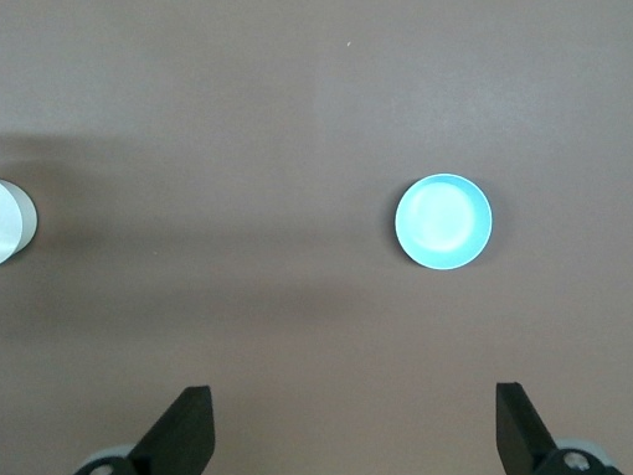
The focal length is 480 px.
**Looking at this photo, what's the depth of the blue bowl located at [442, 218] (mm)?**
634

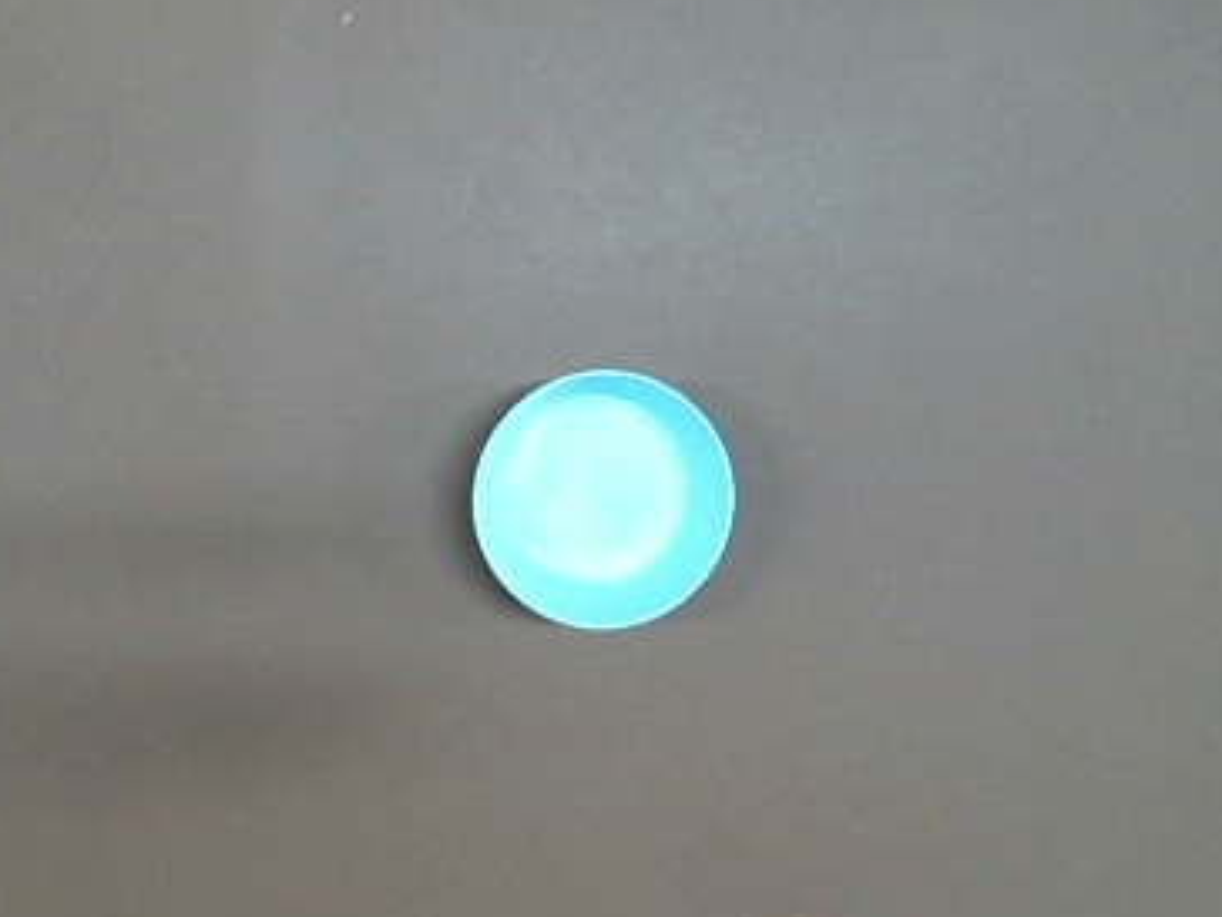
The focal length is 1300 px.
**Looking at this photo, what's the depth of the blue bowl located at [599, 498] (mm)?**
635

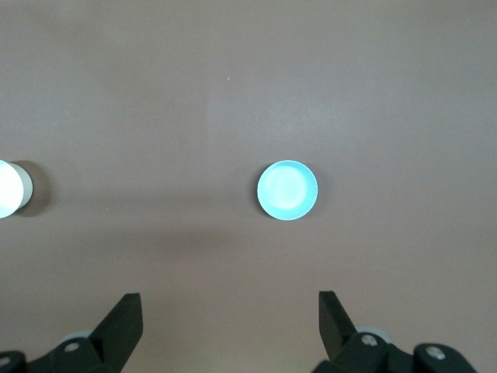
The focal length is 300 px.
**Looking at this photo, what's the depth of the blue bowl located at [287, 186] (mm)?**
634

